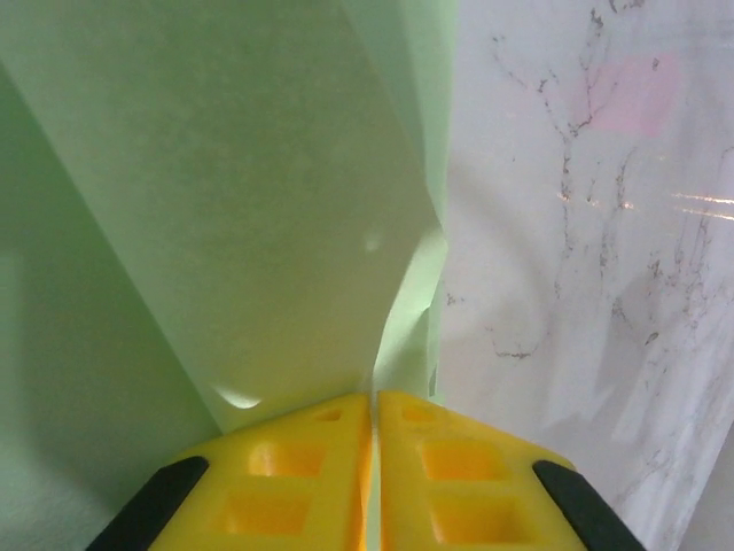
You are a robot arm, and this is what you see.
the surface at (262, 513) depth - 0.058 m
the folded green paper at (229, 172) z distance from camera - 0.059 m
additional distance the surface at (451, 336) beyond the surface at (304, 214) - 0.036 m
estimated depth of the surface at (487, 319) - 0.112 m
